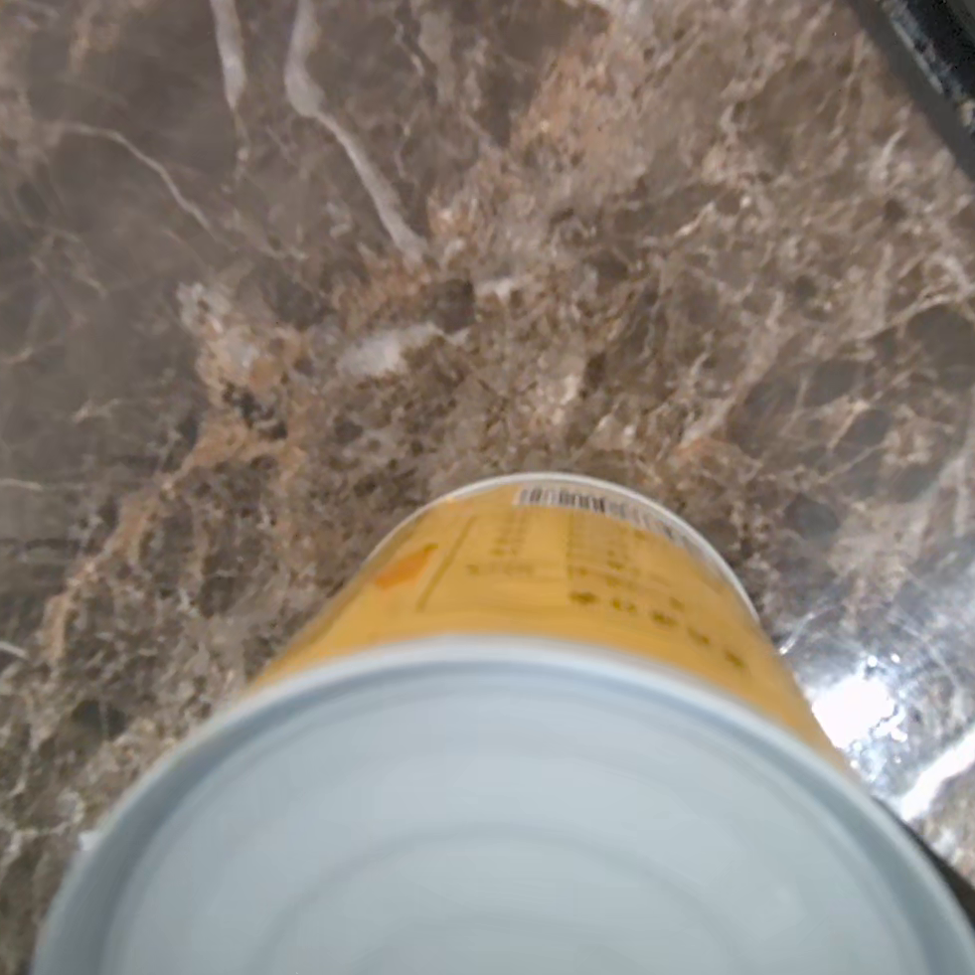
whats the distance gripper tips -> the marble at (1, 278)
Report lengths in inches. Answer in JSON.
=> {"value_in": 4.5}
